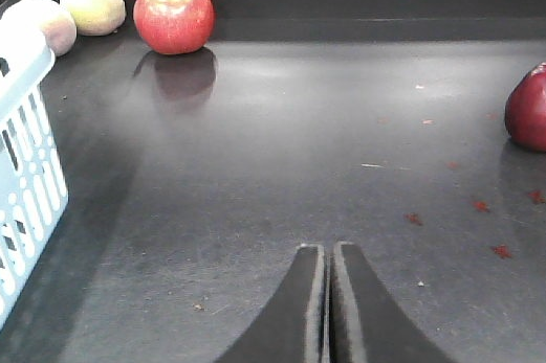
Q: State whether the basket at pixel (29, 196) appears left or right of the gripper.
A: I'd say left.
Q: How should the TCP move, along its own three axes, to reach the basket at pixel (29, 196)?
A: Shift 21.6 centimeters to the left, 9.9 centimeters down and 25.1 centimeters forward.
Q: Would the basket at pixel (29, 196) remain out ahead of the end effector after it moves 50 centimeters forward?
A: nope
